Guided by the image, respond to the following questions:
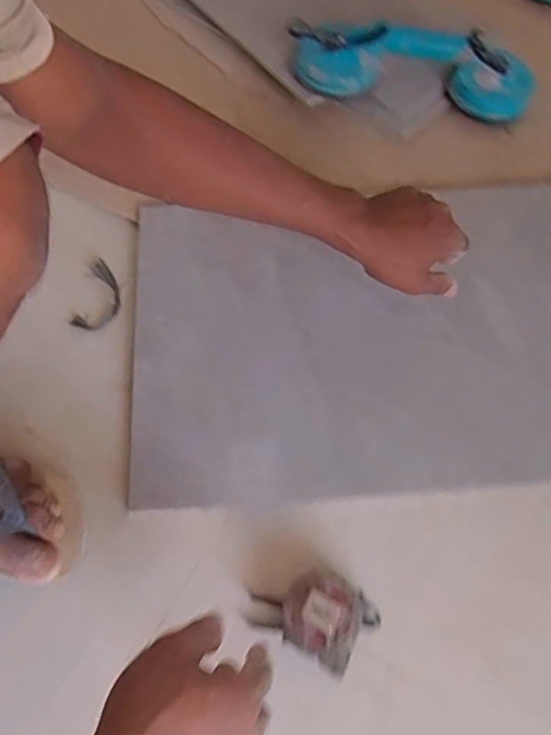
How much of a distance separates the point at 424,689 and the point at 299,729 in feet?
0.350

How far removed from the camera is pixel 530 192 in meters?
0.744

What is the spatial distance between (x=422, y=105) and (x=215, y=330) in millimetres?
435

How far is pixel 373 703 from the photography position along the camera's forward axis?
20.21 inches

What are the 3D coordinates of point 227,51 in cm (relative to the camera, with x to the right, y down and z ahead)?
(-7.0, -45.5, 83.8)

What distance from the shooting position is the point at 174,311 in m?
0.655

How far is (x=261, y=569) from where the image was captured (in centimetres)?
55.0

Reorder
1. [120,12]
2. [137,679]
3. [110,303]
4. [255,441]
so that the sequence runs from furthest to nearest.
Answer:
[120,12]
[110,303]
[255,441]
[137,679]

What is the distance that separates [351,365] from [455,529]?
0.188m

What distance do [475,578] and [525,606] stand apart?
4.5cm

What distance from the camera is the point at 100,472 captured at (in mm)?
587

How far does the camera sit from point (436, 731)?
0.507m

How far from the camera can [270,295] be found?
66.6cm

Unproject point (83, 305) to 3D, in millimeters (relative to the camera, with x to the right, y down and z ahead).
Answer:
(-214, -70, 667)

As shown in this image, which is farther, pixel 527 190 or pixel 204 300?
pixel 527 190

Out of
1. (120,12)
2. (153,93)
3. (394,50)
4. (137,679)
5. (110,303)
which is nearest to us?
(137,679)

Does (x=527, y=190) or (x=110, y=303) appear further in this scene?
(x=527, y=190)

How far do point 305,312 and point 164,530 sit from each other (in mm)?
265

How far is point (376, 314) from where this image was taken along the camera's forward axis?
645mm

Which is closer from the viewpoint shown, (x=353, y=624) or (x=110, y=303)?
(x=353, y=624)

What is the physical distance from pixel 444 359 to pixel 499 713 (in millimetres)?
306

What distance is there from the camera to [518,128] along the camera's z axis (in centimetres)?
76.5

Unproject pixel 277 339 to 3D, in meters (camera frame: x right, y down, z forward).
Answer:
(0.001, -0.032, 0.655)
